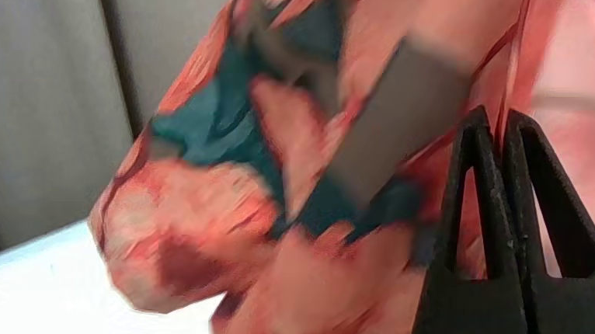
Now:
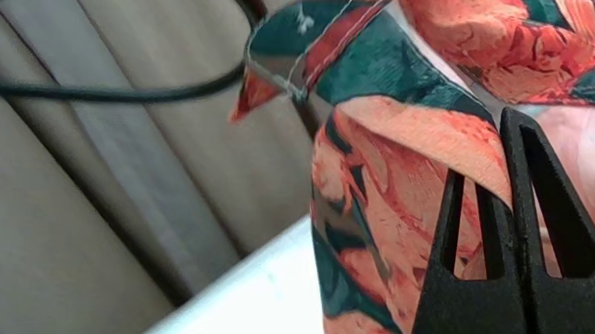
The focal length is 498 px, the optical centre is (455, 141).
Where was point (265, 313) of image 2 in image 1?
[36, 303]
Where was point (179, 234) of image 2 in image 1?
out of view
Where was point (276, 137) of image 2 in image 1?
[88, 119]
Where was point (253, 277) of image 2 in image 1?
[27, 260]
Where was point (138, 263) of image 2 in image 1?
out of view
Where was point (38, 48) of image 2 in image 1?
out of view
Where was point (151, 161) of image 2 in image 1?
out of view
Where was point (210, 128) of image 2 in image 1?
out of view
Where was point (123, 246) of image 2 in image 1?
out of view
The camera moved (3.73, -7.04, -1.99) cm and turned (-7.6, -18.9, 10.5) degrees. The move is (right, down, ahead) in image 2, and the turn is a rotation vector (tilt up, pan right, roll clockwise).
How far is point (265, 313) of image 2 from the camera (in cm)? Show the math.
Same point in image 1: (36, 303)
Lens distortion: small
Without the rotation = (36, 303) rotated by (7.6, 18.9, -10.5) degrees = (292, 257)
Parallax in y = 257 − 313 = -56 px
Pixels from centre = 257 − 141 = 116 px
Depth = (focal length × move down − pixels from centre × move ahead) ÷ parallax = (498 × (-7.04) − 116 × (-1.99)) ÷ (-56) = (-3505.92 − (-230.84)) ÷ (-56) = -3275.08 ÷ (-56) = 58.5 cm
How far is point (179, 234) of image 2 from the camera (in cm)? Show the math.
Same point in image 1: out of view, so can't triangulate
Depth ≈ 101.6 cm
